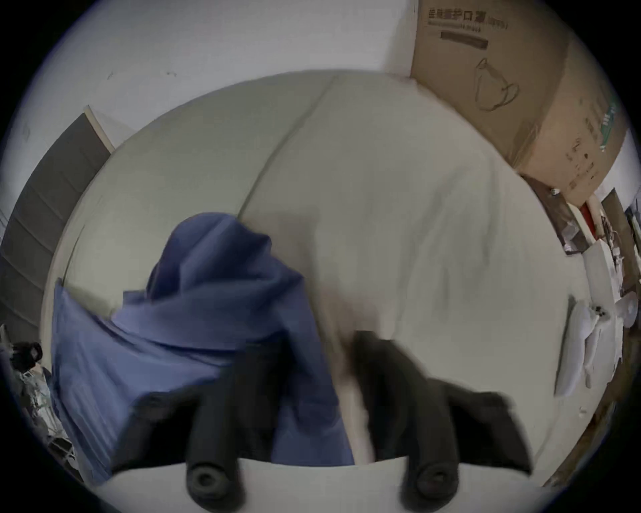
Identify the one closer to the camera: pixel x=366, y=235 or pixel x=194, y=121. Comparing pixel x=366, y=235 with pixel x=194, y=121, the nearer to the camera is pixel x=366, y=235.
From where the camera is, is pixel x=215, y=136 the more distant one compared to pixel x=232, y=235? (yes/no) yes
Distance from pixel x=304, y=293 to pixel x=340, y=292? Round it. The real-world distance between pixel x=340, y=292 and pixel x=304, y=293 is approximately 0.02 m.
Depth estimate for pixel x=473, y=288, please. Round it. The distance from the camera to pixel x=473, y=288 is 0.11 m.
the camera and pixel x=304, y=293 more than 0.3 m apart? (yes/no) no
